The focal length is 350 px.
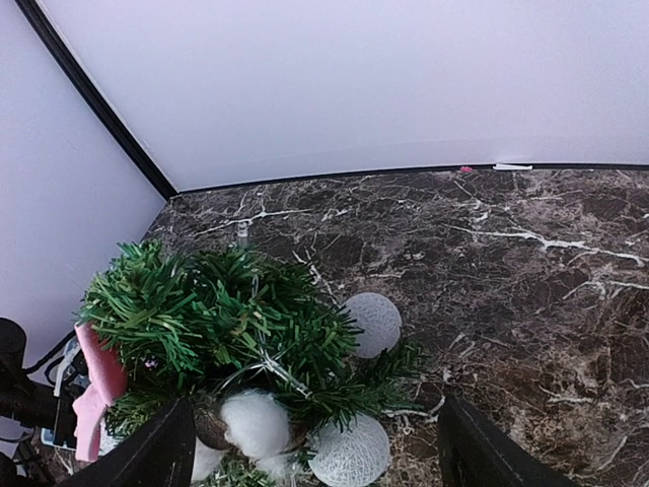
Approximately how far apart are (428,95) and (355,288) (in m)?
0.304

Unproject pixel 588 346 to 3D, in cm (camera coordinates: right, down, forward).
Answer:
(28.4, 10.6, 27.2)

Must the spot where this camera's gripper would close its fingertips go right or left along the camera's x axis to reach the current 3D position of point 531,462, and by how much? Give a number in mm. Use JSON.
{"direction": "right", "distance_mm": 47}

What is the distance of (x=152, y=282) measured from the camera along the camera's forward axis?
0.134 m

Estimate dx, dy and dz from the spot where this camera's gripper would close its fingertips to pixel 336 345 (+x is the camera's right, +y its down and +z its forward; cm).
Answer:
(1.0, -0.3, 6.9)

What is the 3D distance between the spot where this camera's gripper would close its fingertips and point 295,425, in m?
0.055

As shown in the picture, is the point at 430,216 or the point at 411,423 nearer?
the point at 411,423

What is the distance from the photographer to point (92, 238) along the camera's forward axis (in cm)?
70.7

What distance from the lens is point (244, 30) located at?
473mm

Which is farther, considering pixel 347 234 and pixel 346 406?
pixel 347 234

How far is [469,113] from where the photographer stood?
18.33 inches

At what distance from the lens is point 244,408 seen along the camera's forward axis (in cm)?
13.2

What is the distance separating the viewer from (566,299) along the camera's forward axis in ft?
1.032

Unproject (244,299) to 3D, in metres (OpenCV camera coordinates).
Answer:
(-0.030, 0.024, 0.147)

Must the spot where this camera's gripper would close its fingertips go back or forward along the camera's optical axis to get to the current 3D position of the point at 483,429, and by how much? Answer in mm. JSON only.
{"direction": "back", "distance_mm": 22}

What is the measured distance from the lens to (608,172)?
0.383 metres

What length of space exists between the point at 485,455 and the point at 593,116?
1.764ft

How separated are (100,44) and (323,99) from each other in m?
0.502

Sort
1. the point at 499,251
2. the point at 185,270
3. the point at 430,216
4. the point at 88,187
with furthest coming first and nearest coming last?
the point at 88,187 → the point at 430,216 → the point at 499,251 → the point at 185,270

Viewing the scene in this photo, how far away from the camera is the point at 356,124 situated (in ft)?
1.827

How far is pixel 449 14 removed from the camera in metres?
0.360

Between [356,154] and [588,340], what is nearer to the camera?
[588,340]

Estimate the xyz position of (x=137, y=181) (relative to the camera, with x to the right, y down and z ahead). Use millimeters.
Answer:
(-464, -164, 817)

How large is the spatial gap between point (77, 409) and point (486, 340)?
36.5cm

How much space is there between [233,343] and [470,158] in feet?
1.702

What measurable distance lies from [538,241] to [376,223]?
232 millimetres

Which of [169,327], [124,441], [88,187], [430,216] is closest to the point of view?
[124,441]
